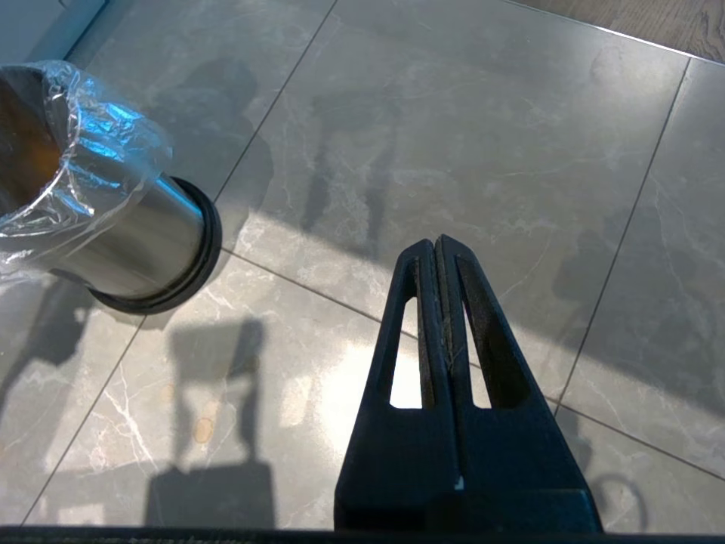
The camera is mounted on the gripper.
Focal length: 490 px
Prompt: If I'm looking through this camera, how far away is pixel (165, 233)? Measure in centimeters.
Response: 65.9 cm

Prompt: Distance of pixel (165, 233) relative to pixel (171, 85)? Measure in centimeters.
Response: 34.0 cm

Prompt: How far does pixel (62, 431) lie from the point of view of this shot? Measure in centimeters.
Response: 72.3 cm

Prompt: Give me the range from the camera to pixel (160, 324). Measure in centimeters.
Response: 74.3 cm

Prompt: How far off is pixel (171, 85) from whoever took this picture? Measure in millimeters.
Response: 856 mm

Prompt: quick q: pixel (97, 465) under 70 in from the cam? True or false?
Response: true

